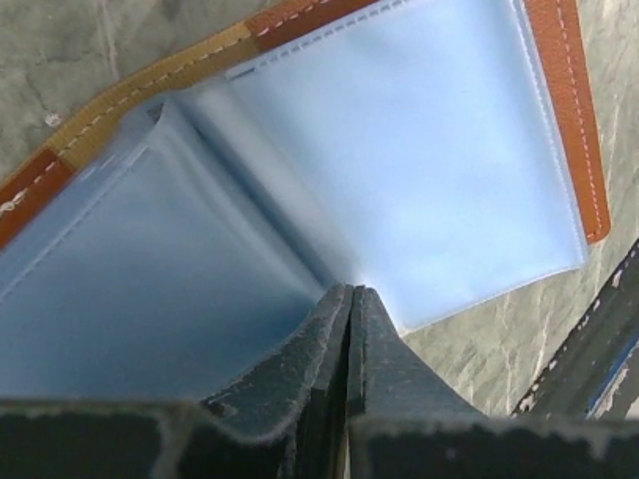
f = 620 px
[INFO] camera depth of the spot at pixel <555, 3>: 11.3 cm
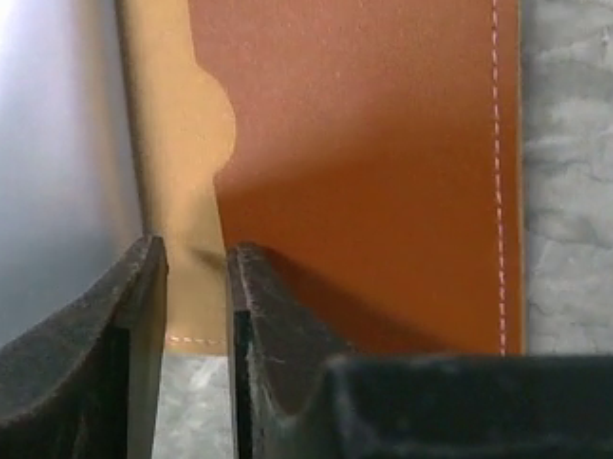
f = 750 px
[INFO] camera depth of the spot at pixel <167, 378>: 17.2 cm
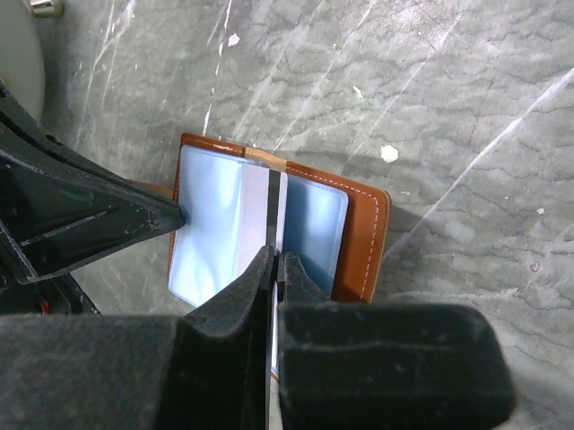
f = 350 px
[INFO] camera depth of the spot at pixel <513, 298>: 11.8 cm
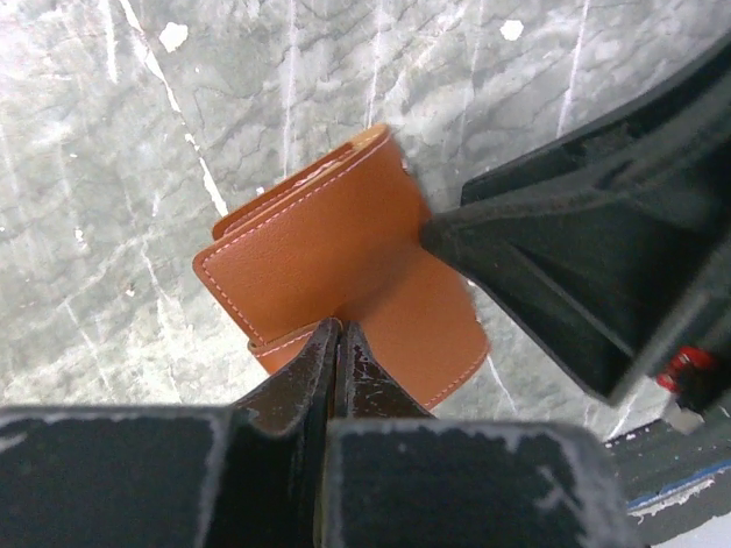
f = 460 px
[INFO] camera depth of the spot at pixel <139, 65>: 13.9 cm
